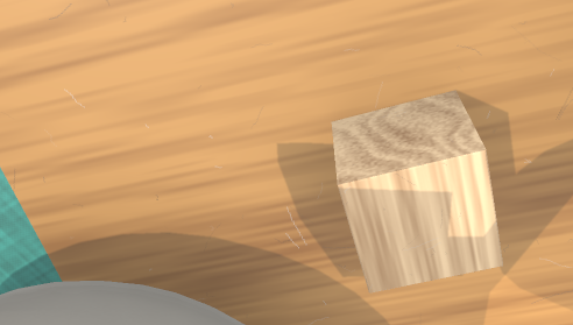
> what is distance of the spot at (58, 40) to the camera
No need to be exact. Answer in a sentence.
The spot at (58, 40) lies at roughly 18 centimetres from the camera.
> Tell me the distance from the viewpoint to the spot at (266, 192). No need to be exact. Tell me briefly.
The camera depth at the spot at (266, 192) is 20 centimetres.
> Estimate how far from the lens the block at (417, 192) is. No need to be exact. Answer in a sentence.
In camera coordinates, the block at (417, 192) has a depth of 16 centimetres.
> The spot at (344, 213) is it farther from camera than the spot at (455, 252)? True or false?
True.
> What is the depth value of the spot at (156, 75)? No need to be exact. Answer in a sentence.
Relative to the camera, the spot at (156, 75) sits at a depth of 18 centimetres.
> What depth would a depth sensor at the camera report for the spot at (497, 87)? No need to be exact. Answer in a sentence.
The distance from the camera to the spot at (497, 87) is 19 centimetres.
